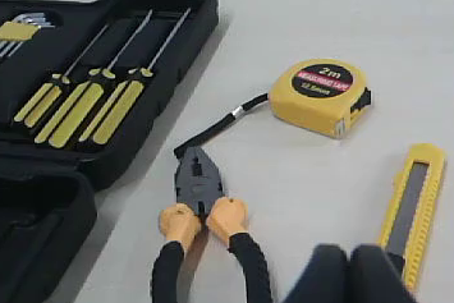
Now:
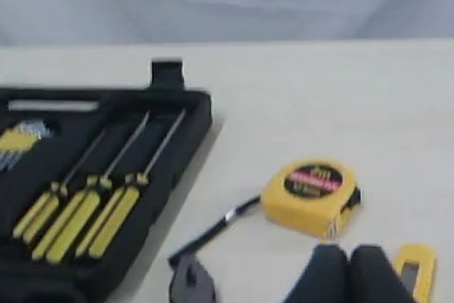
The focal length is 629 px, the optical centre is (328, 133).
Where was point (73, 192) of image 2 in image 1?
[75, 83]
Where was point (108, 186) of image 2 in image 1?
[111, 78]
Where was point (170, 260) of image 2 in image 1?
[176, 150]
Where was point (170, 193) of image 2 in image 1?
[175, 88]
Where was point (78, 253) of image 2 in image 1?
[82, 140]
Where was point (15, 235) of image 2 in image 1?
[17, 121]
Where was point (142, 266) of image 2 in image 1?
[147, 158]
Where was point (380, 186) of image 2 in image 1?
[390, 88]
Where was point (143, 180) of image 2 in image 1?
[148, 74]
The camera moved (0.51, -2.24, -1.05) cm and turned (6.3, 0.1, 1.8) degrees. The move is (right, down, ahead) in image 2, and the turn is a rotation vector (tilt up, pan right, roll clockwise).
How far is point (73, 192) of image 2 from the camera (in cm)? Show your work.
In image 1: (75, 83)
Lens distortion: small
Without the rotation = (75, 83) rotated by (-6.3, -0.1, -1.8) degrees = (74, 160)
Shift in y = 160 - 192 = -32 px
Pixels from centre = 160 - 133 = 27 px
Depth = (focal length · move down - pixels from centre · move ahead) / shift = (629 · (-2.24) - 27 · (-1.05)) / (-32) = (-1408.96 - (-28.35)) / (-32) = -1380.61 / (-32) = 43.1 cm
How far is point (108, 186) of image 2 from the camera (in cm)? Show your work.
In image 1: (111, 78)
Lens distortion: small
Without the rotation = (111, 78) rotated by (-6.3, -0.1, -1.8) degrees = (110, 154)
Shift in y = 154 - 186 = -32 px
Pixels from centre = 154 - 133 = 21 px
Depth = (focal length · move down - pixels from centre · move ahead) / shift = (629 · (-2.24) - 21 · (-1.05)) / (-32) = (-1408.96 - (-22.05)) / (-32) = -1386.91 / (-32) = 43.3 cm
